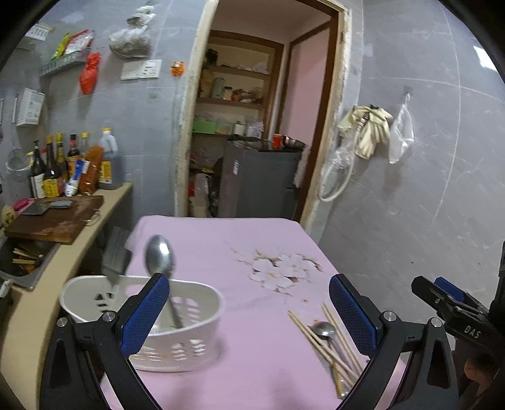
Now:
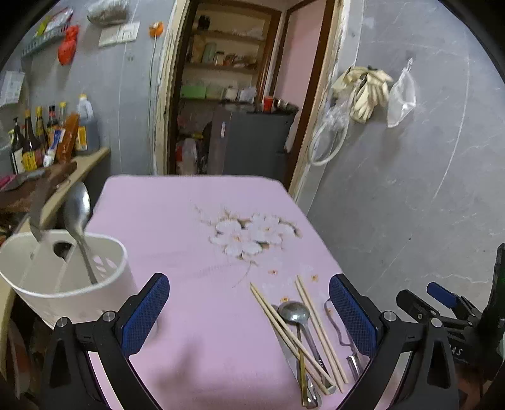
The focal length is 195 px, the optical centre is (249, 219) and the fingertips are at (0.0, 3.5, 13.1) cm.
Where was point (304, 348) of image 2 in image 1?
[335, 355]
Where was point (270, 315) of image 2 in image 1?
[306, 333]
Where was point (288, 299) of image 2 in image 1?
[318, 320]
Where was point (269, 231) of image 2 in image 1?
[295, 267]
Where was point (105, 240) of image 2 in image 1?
[196, 285]
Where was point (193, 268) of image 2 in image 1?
[241, 301]
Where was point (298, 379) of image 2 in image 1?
[332, 378]
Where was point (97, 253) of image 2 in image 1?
[178, 295]
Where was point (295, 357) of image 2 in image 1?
[329, 363]
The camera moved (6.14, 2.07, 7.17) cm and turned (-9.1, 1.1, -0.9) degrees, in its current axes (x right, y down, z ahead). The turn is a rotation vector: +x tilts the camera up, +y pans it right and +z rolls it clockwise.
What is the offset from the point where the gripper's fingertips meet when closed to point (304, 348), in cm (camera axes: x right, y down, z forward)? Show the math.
In image 1: (335, 355)
Lens distortion: too large to triangulate
Depth ≈ 19.6 cm
Right of the camera ≈ 6.8 cm
Down from the camera ≈ 16.0 cm
Offset = (right, down, depth) - fingertips = (6.8, 16.0, 19.6) - (0.0, 3.5, 13.1) = (6.8, 12.5, 6.5) cm
Would closing now pinch that exact spot? no
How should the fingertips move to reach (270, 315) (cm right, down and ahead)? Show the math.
In image 1: (306, 333)
Lens distortion: too large to triangulate
Depth ≈ 23.7 cm
Right of the camera ≈ 2.8 cm
Down from the camera ≈ 12.9 cm
Offset = (right, down, depth) - fingertips = (2.8, 12.9, 23.7) - (0.0, 3.5, 13.1) = (2.8, 9.4, 10.6) cm
Would closing now pinch that exact spot? no
